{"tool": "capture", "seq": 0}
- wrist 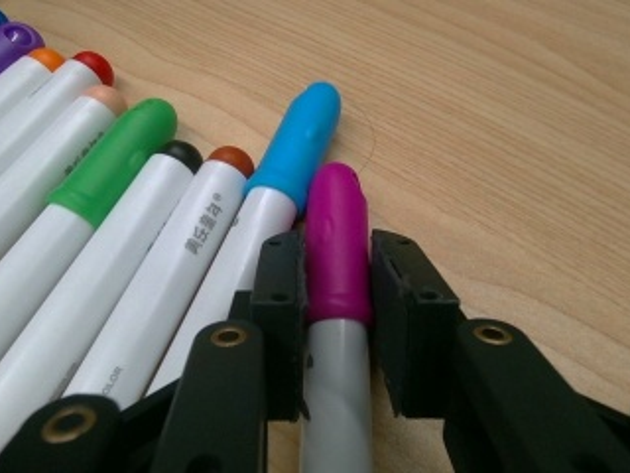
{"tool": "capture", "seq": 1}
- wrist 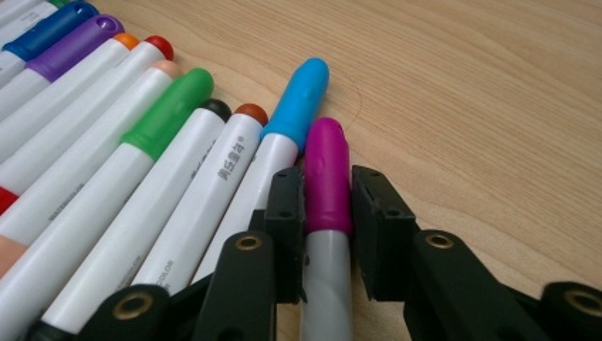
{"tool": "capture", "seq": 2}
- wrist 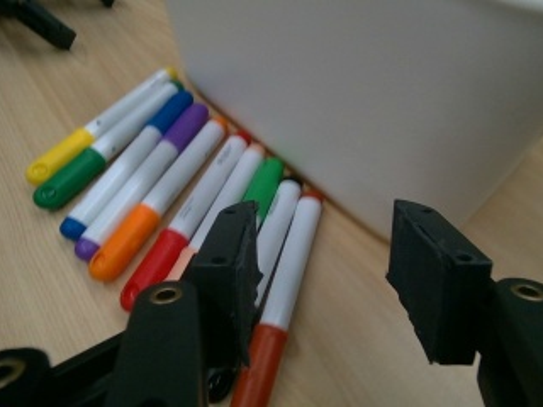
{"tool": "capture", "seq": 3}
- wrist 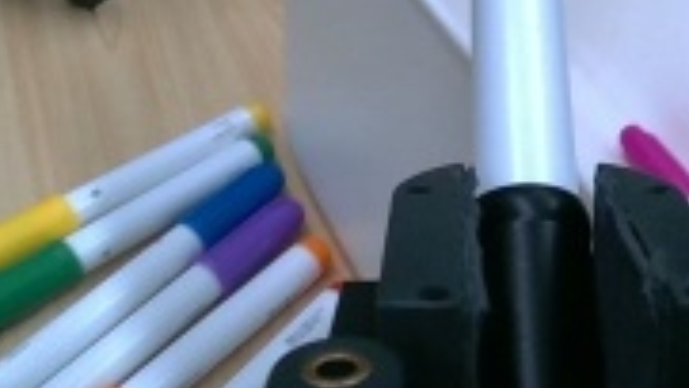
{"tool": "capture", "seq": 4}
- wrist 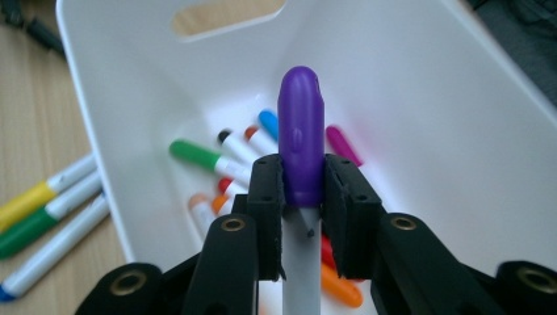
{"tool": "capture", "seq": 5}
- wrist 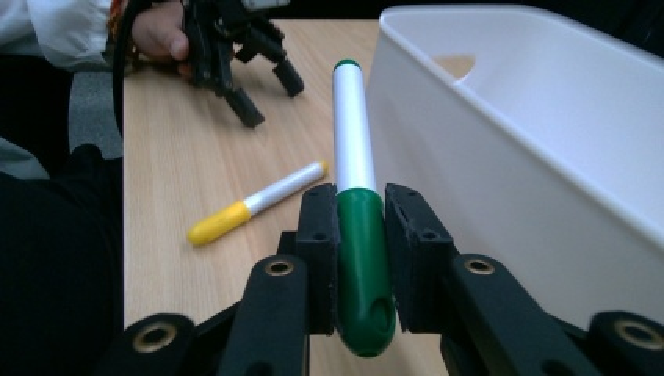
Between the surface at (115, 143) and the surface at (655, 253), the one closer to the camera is the surface at (655, 253).
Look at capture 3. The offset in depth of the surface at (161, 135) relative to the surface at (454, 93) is 167 mm.
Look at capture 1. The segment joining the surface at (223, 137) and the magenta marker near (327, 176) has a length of 48 mm.
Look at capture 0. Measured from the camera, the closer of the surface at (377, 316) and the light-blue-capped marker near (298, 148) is the surface at (377, 316).
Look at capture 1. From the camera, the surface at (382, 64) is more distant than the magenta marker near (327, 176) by 70 mm.
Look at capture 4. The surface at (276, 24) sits 218 mm from the camera.
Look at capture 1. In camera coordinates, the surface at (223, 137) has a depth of 117 mm.
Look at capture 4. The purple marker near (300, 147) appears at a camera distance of 99 mm.
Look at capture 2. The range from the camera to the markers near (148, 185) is 233 mm.
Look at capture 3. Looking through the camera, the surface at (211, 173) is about 327 mm away.
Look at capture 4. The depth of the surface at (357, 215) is 73 mm.
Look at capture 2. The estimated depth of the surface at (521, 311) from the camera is 59 mm.
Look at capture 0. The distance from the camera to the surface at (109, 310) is 100 mm.
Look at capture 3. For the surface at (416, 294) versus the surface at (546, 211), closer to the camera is the surface at (416, 294).
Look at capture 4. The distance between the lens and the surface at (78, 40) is 119 mm.
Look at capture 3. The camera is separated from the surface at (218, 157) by 331 mm.
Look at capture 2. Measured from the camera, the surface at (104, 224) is 215 mm away.
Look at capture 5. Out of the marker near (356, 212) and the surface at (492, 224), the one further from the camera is the surface at (492, 224).
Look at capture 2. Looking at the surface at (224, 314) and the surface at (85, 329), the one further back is the surface at (85, 329).
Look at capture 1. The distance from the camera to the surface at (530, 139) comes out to 133 mm.
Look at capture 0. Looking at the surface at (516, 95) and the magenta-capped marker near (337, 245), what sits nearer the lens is the magenta-capped marker near (337, 245).
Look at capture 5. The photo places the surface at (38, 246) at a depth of 243 mm.
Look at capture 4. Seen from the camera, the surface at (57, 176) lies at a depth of 219 mm.
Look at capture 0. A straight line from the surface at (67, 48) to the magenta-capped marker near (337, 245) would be 153 mm long.
